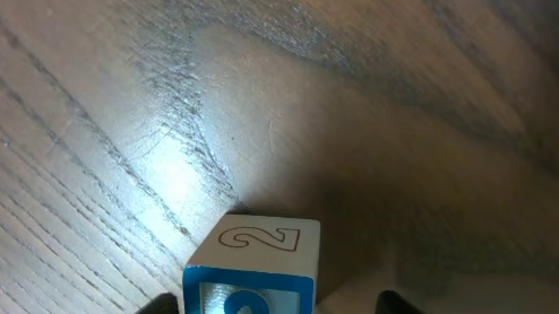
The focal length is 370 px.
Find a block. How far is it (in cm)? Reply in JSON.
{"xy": [249, 272], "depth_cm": 7.8}
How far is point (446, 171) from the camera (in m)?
0.094
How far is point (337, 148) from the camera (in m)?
0.097
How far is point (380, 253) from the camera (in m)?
0.104
